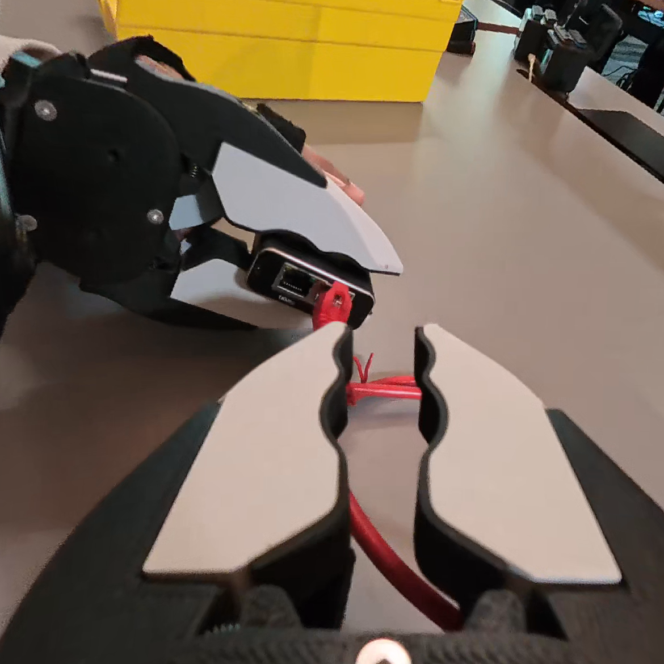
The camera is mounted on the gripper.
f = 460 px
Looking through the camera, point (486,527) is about 0.067 m away.
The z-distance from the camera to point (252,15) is 0.376 m.
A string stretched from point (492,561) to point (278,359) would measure 0.066 m.
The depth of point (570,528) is 0.065 m.
